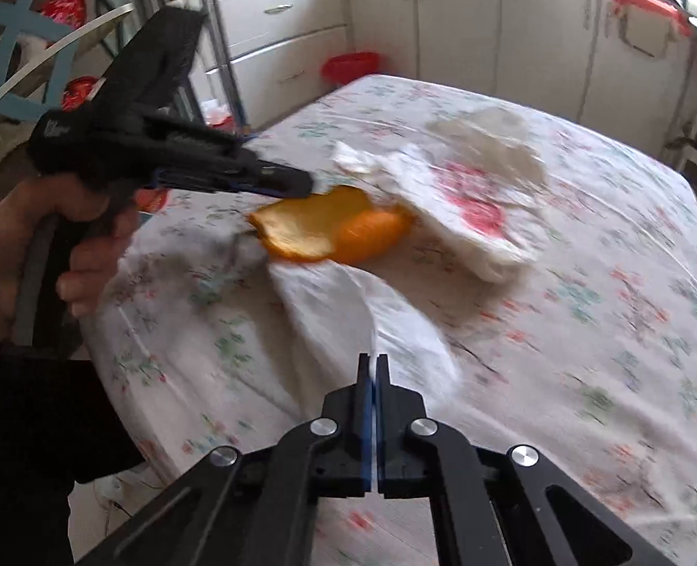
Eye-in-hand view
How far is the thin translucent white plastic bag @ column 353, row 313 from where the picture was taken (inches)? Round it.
approximately 6 inches
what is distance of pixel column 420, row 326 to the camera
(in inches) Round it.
approximately 6 inches
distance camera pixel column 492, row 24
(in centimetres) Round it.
approximately 81 centimetres
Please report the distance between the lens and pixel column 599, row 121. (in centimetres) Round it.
approximately 79 centimetres
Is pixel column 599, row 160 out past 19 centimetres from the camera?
yes
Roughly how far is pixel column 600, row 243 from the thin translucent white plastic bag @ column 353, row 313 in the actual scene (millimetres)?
approximately 193 millimetres
